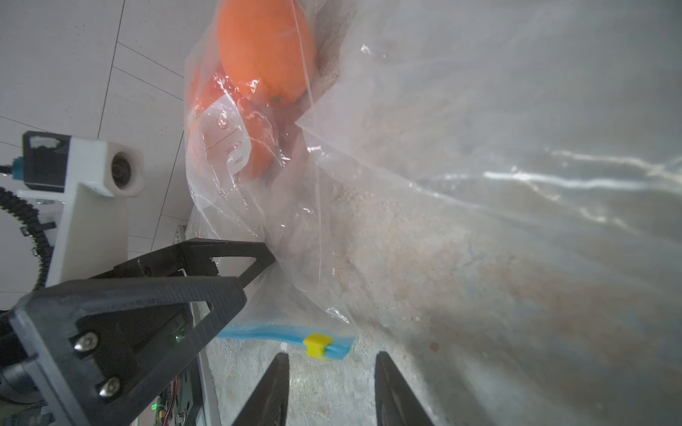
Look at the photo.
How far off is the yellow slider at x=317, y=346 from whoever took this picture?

Close to 125 mm.

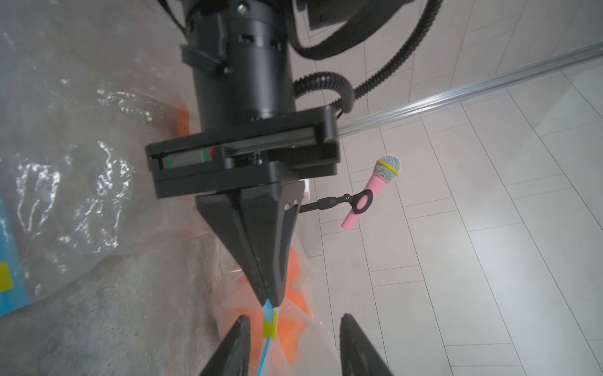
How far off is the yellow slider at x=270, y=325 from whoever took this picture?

Close to 137 mm.

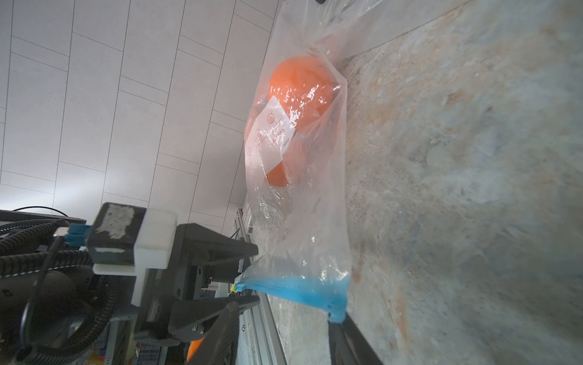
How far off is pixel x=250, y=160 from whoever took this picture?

Close to 289 mm.

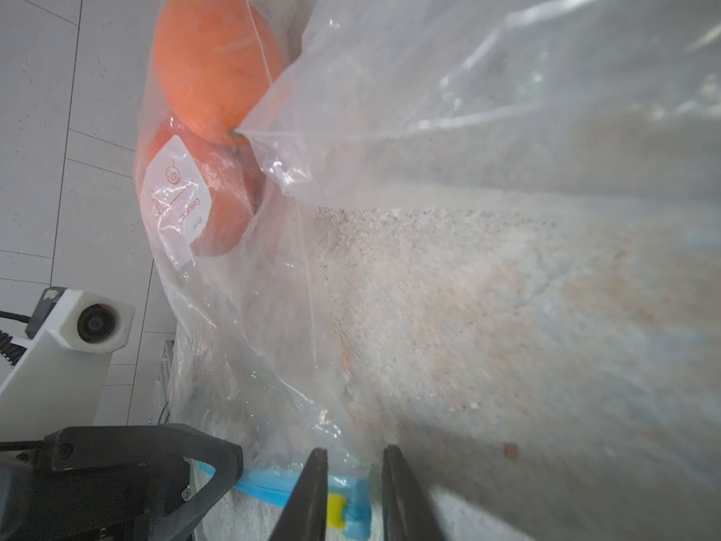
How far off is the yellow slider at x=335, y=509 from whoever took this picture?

Close to 101 mm.

